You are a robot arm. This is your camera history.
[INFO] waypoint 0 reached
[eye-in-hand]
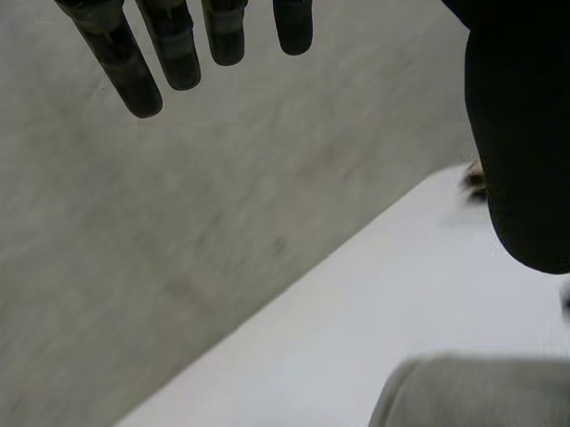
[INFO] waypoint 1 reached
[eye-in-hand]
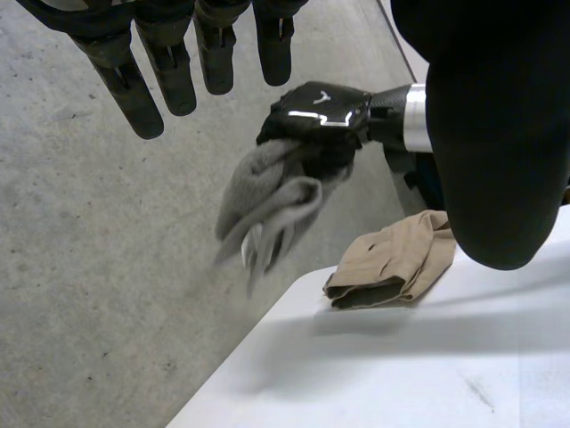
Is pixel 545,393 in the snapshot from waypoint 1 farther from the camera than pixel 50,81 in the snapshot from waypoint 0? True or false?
false

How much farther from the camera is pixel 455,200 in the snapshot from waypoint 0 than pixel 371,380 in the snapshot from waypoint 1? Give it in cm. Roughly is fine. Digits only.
25

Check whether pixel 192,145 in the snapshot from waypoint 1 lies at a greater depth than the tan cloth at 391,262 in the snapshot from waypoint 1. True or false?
true

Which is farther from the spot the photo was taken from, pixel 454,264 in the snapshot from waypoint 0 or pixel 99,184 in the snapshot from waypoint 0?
pixel 99,184 in the snapshot from waypoint 0

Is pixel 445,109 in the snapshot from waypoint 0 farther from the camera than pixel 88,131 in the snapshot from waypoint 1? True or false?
true

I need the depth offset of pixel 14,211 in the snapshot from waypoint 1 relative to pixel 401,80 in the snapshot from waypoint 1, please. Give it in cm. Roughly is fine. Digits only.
-169

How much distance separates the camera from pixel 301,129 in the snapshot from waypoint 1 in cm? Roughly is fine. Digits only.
36

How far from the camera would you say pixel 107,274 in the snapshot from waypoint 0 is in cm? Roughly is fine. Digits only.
59

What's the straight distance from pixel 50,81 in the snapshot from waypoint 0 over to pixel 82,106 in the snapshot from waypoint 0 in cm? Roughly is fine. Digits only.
5

